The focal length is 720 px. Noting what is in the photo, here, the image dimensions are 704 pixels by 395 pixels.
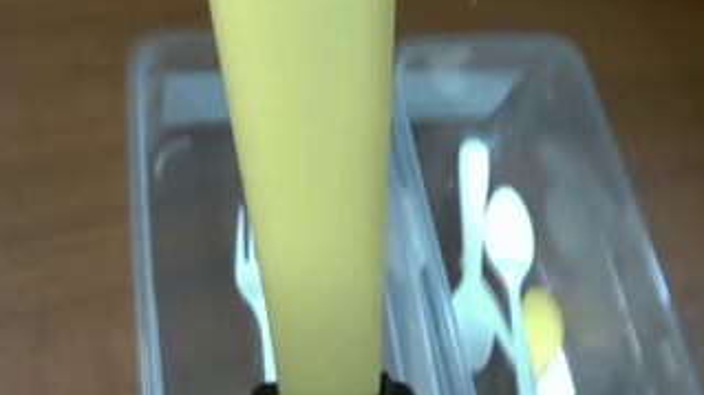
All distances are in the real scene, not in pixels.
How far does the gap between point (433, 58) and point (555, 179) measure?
0.135 metres

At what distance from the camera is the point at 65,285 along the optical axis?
0.402 meters

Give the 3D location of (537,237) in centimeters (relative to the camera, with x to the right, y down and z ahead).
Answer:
(12.8, 2.7, 50.0)

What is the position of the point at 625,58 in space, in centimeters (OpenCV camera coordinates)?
(22.8, -11.6, 59.5)

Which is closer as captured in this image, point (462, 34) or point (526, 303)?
point (526, 303)

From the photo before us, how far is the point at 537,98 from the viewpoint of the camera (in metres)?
0.474

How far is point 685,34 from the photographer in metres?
0.627

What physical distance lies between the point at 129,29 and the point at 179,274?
170 millimetres

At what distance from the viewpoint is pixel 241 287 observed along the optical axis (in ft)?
1.413

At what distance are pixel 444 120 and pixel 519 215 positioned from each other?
8.4 centimetres

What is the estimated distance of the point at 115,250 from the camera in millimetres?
417

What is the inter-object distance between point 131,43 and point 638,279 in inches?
13.68

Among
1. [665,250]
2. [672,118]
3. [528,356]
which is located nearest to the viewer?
[528,356]

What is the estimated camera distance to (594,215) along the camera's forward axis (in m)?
0.447

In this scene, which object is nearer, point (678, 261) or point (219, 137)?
point (219, 137)

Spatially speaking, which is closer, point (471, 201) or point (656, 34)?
point (471, 201)

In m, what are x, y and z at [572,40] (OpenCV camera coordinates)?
(0.180, -0.128, 0.583)

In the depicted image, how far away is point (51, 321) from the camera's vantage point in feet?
1.291

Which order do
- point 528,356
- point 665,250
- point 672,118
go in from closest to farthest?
point 528,356 → point 665,250 → point 672,118

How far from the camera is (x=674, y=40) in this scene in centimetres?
62.0

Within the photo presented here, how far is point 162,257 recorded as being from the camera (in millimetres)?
423

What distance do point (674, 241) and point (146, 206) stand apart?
38.2 centimetres

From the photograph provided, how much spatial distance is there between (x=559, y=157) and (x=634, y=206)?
7.4cm
